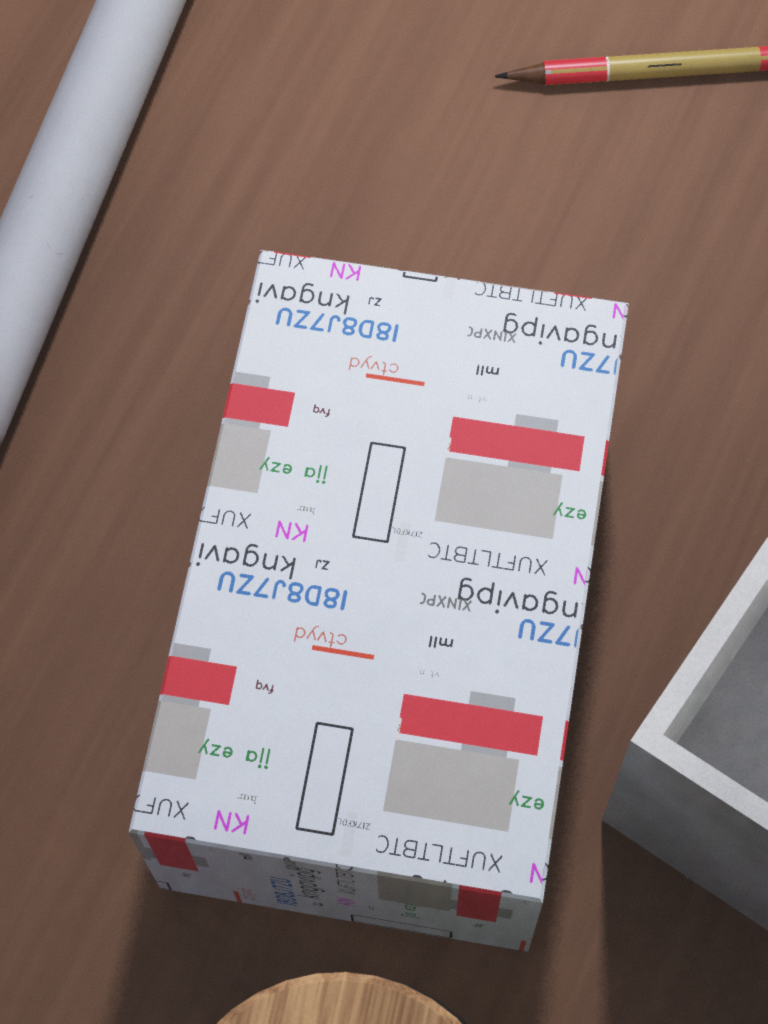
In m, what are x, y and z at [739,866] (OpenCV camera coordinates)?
(0.086, 0.086, 0.477)

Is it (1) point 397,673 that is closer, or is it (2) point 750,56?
(1) point 397,673

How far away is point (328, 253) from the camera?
1.921 ft

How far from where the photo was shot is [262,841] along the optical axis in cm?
45.4

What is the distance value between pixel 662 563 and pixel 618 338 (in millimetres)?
75

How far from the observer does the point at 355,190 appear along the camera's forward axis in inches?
23.38

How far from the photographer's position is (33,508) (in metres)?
0.555

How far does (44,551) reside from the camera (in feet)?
1.806

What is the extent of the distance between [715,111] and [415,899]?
0.269 meters

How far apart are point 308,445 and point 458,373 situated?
4.2 centimetres

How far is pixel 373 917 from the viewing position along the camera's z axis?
499 millimetres

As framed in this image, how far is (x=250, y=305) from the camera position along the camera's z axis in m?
0.508

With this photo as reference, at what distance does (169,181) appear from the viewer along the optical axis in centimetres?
59.6

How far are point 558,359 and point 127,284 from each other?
0.485 feet

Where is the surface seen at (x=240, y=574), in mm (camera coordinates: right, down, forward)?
(-35, 15, 479)

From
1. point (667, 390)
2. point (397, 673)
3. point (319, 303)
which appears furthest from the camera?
point (667, 390)

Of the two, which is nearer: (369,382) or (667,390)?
(369,382)
